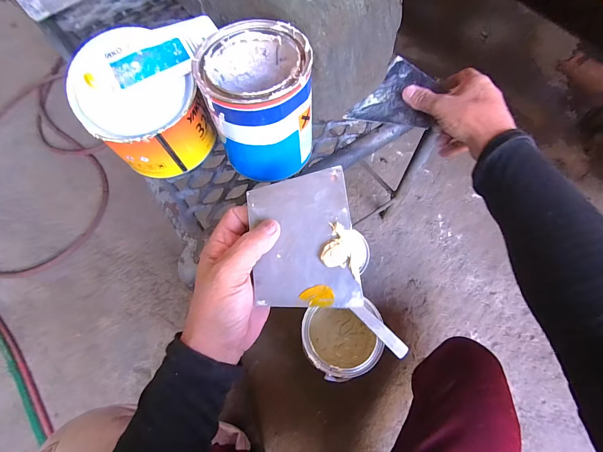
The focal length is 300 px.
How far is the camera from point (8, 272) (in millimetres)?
803

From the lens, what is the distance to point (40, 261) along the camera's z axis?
823mm

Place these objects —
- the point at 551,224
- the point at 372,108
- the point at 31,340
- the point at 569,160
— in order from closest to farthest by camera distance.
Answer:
the point at 551,224
the point at 372,108
the point at 31,340
the point at 569,160

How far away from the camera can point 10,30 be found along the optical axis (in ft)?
4.214

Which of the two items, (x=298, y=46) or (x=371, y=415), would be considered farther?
(x=371, y=415)

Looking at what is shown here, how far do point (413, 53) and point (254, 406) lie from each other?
5.015ft

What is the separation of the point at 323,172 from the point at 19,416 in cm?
89.8

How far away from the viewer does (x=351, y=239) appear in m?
0.251

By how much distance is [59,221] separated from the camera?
0.876 metres

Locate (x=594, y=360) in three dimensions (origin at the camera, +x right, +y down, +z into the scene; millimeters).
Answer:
(205, 94, 208)

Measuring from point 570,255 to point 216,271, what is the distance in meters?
0.276

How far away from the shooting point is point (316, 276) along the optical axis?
0.251m

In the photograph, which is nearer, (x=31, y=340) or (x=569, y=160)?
(x=31, y=340)

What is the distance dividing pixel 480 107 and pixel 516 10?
136.3 centimetres

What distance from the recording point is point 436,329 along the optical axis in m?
0.736

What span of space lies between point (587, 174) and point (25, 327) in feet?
5.728

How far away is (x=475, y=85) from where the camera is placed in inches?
13.06

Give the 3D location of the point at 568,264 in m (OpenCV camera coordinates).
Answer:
(0.208, 0.030, 0.232)

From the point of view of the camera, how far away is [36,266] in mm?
816

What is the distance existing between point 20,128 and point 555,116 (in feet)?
6.339

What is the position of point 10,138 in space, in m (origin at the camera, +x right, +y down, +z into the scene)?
(-0.943, -0.285, 0.968)

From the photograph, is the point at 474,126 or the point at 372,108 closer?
the point at 474,126

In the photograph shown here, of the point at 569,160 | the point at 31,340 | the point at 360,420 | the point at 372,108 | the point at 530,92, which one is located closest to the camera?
the point at 372,108
